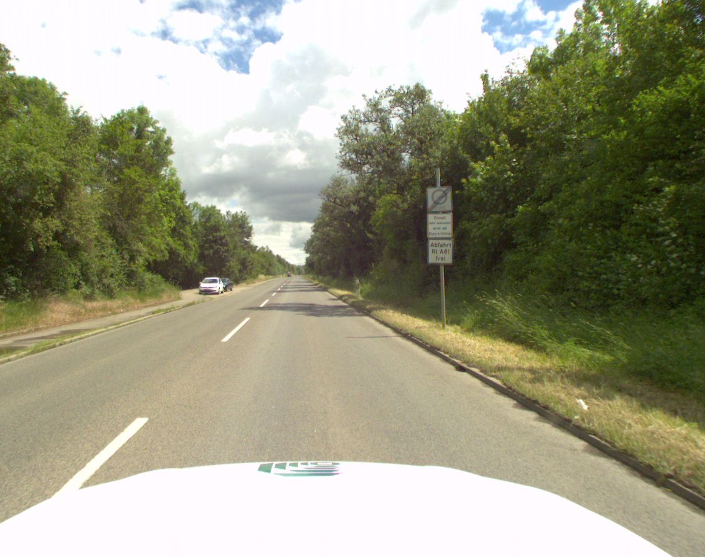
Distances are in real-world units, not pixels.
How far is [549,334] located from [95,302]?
18.0 metres

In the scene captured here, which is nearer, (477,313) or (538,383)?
(538,383)

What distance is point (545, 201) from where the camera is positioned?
53.4ft

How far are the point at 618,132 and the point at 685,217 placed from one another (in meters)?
3.79

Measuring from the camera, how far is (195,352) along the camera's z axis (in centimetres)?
949

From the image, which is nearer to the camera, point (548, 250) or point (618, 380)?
point (618, 380)

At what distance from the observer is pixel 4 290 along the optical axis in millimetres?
16140

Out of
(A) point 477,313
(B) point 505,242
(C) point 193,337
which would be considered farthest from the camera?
(B) point 505,242

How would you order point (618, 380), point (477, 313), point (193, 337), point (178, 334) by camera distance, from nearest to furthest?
1. point (618, 380)
2. point (193, 337)
3. point (178, 334)
4. point (477, 313)

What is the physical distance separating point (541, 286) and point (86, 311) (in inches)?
666

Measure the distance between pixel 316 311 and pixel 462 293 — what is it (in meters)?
5.54

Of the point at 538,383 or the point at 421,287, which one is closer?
the point at 538,383

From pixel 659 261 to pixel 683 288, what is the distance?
2.45 feet

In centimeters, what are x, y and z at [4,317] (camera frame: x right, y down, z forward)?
(-1094, 122, 1453)

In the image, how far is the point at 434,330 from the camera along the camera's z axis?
38.1 ft

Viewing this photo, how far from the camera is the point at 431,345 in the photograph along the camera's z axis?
32.9 ft

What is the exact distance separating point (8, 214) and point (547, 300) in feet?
56.4

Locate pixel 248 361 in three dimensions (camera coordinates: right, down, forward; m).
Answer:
(-1.84, 1.41, 8.54)

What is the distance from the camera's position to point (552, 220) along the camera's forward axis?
44.6 ft

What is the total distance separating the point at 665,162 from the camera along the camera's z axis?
10589 mm

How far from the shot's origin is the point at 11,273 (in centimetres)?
1717

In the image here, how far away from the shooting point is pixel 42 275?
18617 mm

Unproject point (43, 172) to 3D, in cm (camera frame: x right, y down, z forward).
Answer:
(-1006, -339, 1508)
